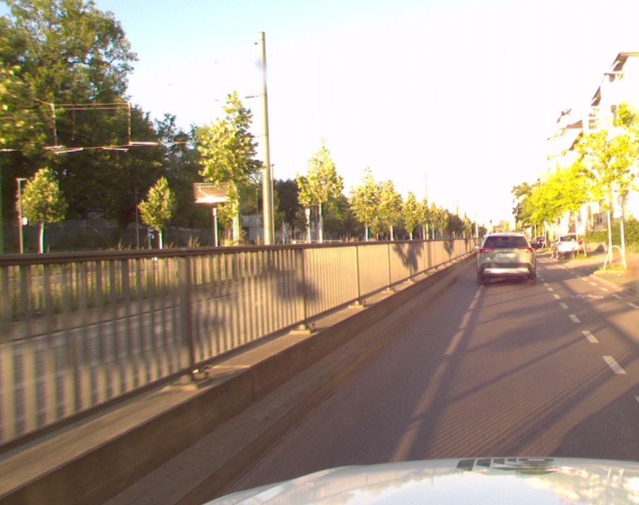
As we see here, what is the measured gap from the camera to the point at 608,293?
546 inches

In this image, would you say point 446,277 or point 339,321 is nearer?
point 339,321

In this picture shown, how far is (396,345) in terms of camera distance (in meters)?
8.35

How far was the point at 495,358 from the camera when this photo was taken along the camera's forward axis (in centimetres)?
710

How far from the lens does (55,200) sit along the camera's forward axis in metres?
35.4

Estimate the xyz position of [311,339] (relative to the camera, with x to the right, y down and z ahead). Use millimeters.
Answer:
(-39, 944, 6842)

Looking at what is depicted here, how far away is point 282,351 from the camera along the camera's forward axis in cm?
607

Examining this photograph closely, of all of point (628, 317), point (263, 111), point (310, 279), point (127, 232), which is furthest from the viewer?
point (127, 232)

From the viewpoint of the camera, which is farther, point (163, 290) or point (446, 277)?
point (446, 277)

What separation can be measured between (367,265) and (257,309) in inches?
174

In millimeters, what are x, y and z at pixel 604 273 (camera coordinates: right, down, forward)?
(10765, 840, 20974)

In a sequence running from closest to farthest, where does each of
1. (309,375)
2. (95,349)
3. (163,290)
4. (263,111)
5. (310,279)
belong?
(95,349)
(163,290)
(309,375)
(310,279)
(263,111)

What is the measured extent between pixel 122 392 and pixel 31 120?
9.65 meters

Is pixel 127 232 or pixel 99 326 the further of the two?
pixel 127 232

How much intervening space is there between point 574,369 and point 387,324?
148 inches

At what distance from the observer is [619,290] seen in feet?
48.7

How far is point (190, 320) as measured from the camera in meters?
4.91

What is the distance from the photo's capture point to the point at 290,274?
6.89 m

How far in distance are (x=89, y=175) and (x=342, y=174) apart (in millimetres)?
31772

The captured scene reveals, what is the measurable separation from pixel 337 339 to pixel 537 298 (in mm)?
7670

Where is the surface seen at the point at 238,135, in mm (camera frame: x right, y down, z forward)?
(-2567, -3959, 21927)

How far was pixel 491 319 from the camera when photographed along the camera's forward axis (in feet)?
34.3

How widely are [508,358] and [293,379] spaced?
8.79 ft
